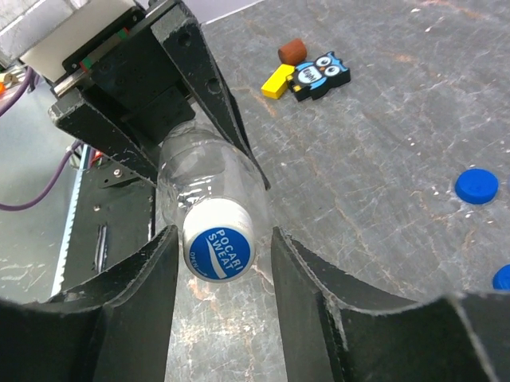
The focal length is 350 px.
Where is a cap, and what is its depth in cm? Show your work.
Pixel: (217, 230)
Endpoints: (216, 198), (220, 281)
Size in the image = √((220 − 216)² + (281 − 198)²) = 83 px
True size ≈ 3.5 cm
Distance from the camera = focal length × true size / size in the image = 350 × 3.5 / 83 = 14.8 cm
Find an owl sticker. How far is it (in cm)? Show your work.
Pixel: (318, 76)
Endpoints: (291, 90), (343, 64)
Size in the image = √((343 − 291)² + (90 − 64)²) = 58 px
True size ≈ 7.0 cm
Distance from the camera = focal length × true size / size in the image = 350 × 7.0 / 58 = 42.2 cm
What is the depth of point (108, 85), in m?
0.18
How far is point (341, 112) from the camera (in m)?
0.40
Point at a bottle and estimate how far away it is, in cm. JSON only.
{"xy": [209, 196], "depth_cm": 15.8}
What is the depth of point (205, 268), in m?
0.14
